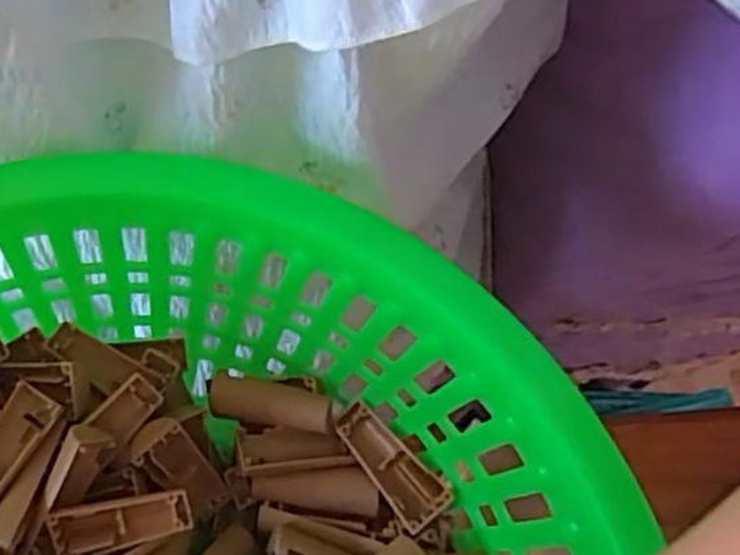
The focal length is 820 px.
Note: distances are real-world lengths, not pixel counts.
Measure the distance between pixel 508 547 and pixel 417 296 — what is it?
0.096 metres

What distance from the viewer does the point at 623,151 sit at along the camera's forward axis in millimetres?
400

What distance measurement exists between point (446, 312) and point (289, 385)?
0.288ft

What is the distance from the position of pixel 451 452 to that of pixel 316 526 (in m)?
0.060

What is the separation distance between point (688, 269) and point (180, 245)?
0.841ft

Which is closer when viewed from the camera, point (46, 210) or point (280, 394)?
point (46, 210)

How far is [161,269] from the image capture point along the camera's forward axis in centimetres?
30.2

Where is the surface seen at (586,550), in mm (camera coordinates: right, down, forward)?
(62, 82, 275)

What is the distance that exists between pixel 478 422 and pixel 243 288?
95 mm

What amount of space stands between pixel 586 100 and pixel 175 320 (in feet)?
0.731

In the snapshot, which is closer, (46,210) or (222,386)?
(46,210)

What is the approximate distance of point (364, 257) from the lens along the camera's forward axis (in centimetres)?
27.4

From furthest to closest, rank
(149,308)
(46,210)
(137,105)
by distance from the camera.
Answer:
(149,308)
(137,105)
(46,210)

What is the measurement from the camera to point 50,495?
0.279 meters

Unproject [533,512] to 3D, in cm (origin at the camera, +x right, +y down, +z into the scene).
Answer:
(5.0, 7.6, 29.1)

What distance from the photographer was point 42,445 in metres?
0.286

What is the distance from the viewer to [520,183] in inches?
18.93

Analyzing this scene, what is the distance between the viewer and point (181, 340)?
345 mm

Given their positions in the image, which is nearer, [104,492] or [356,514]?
[104,492]

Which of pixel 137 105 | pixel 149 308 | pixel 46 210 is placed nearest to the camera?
pixel 46 210

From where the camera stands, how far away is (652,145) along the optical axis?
1.254 feet

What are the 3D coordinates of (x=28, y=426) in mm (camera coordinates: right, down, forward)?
(-127, 56, 292)

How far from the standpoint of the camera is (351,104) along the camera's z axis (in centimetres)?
26.9
